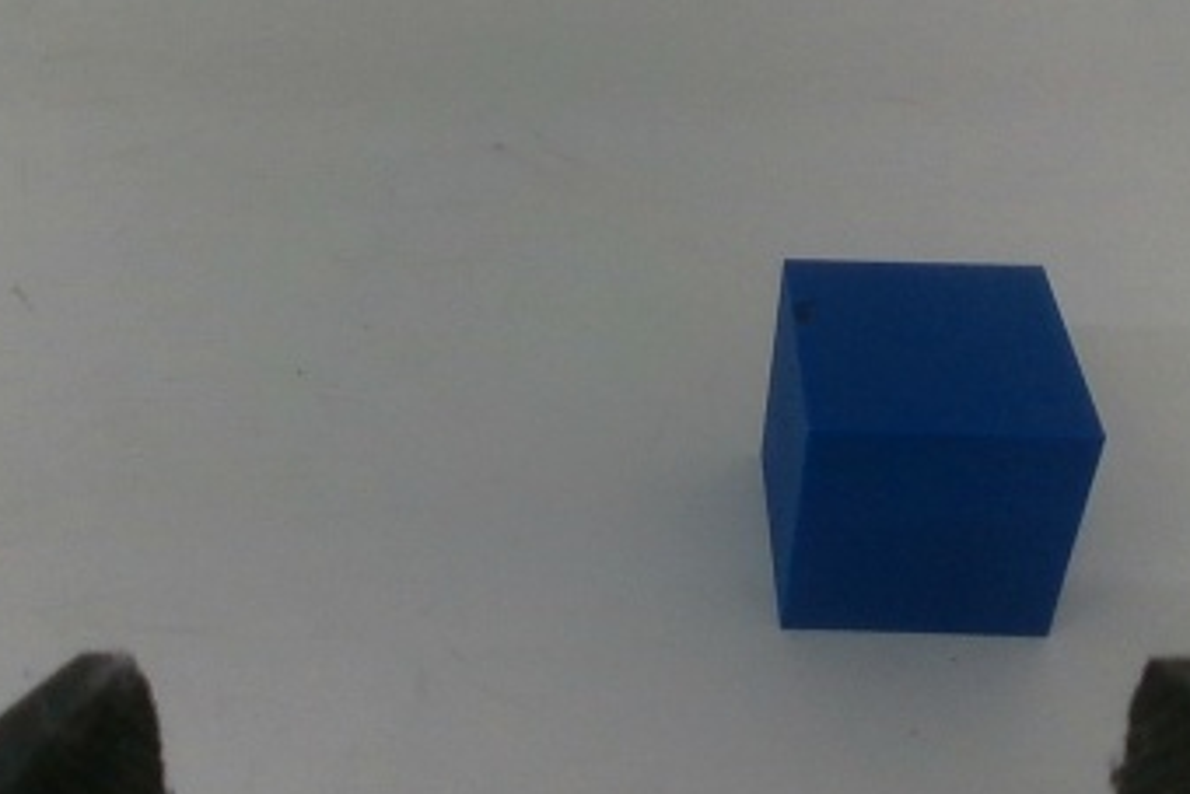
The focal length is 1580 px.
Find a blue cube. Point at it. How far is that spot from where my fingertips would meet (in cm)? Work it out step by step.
Where the fingertips would meet: at (653, 757), depth ≈ 11.9 cm
Blue cube: at (932, 442), depth ≈ 27.2 cm
Ahead = object depth - fingertip depth = 27.2 - 11.9 = 15.3 cm
Right of the fingertips ≈ 5.6 cm
Down from the fingertips ≈ -1.3 cm
Total distance = √(ahead² + right² + down²) = √(15.3² + 5.6² + (-1.3)²) = 16.3 cm
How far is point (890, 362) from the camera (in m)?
0.285
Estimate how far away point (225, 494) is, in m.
0.332
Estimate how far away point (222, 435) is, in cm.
34.6
